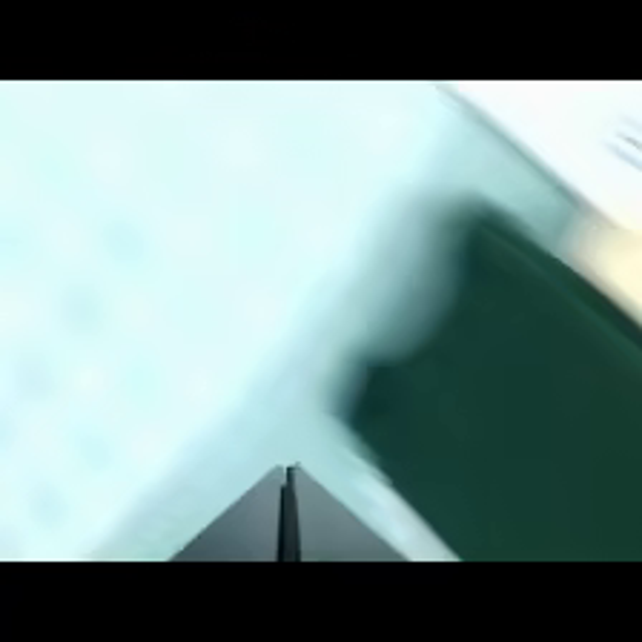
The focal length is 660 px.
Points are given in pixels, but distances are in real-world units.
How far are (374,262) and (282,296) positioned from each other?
0.238 ft

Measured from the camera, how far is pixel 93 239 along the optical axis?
1.742 feet

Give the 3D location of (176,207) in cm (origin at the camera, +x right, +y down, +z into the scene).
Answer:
(-7.9, -11.4, 50.4)

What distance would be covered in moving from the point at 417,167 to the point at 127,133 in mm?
231

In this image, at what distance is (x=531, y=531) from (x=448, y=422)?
85 millimetres

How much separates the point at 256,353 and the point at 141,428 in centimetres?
12.0

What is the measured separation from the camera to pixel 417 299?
448 mm

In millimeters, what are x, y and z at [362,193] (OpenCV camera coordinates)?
(59, -115, 460)

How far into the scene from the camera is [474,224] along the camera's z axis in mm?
434

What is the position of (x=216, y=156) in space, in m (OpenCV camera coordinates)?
(-0.047, -0.152, 0.497)

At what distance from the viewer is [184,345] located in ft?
1.692

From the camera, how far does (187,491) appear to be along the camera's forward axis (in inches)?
20.72

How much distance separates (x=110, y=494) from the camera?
552 mm

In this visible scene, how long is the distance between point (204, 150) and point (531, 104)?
23.2cm

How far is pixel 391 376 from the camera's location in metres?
0.457

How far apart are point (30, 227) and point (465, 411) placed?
14.99 inches

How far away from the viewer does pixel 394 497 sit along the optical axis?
46.2 cm

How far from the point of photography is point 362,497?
472mm
